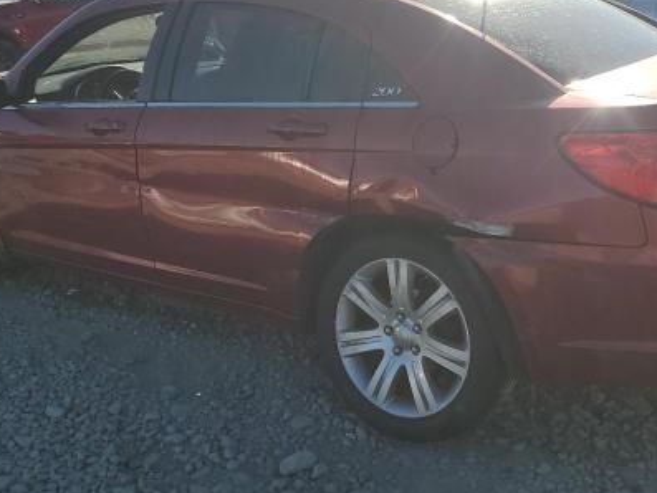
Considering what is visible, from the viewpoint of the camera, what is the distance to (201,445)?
3379mm

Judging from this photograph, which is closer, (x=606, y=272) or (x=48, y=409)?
(x=606, y=272)

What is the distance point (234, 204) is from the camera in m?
3.62

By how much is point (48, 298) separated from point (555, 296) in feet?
9.78

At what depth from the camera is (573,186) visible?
2.76m

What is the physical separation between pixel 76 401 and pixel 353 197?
146 centimetres

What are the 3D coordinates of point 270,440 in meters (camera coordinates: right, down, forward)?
(-0.21, 0.71, 3.40)

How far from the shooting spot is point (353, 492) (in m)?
3.06

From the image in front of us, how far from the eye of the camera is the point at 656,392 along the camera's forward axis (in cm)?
347

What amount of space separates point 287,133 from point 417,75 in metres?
0.56

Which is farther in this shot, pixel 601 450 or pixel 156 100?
pixel 156 100

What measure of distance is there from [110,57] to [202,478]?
8.17ft

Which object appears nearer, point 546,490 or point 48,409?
point 546,490

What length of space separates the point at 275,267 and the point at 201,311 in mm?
1137

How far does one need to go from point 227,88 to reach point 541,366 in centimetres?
168

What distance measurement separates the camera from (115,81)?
15.5 ft

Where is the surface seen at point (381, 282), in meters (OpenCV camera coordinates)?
(0.19, 0.13, 3.33)

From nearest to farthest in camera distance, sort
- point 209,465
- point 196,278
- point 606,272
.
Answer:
point 606,272 < point 209,465 < point 196,278

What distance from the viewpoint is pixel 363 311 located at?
11.0 ft

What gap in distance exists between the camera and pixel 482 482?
305cm

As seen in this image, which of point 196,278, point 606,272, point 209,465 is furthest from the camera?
point 196,278

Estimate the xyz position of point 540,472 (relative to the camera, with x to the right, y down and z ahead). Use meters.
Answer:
(0.71, 0.76, 3.08)

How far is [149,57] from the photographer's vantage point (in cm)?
400
